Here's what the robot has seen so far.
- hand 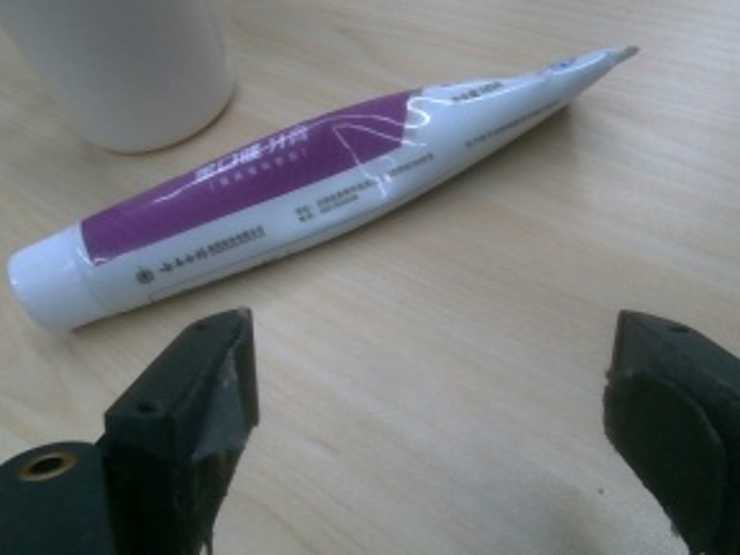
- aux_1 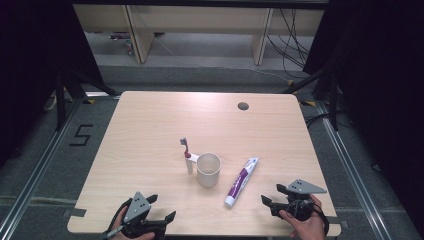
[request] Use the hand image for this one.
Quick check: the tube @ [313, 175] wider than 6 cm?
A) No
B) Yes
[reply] A) No
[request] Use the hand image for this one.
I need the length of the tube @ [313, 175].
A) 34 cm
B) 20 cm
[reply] B) 20 cm
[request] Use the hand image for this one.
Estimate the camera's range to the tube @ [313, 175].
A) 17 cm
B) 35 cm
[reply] A) 17 cm
